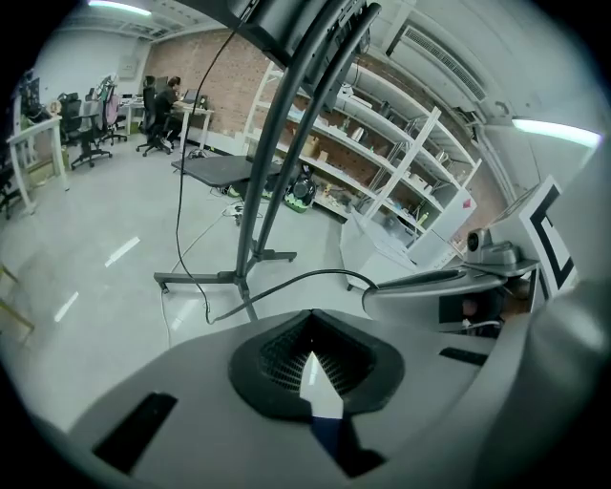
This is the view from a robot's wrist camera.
> Where along the depth axis is the surface at (332,176), counting from the camera?
228 cm.
> how far the surface at (175,242) from the surface at (312,206)
174 cm.
> The surface at (220,201) is how far from the camera?
125 cm.
> Tell me how far into the scene the surface at (312,206) sits, measured from the camera.
212 cm.
> Quick one: the surface at (175,242) nearer the lens than the surface at (345,236)? Return a boolean.
True
> For this image, is the surface at (351,127) less than 300 cm away from the camera? Return a boolean.
True
> If I'm looking through this camera, how far away is the surface at (382,130)?
159 cm.
> Measure how far the surface at (220,201) and the surface at (345,236) are from each other.
137 cm.
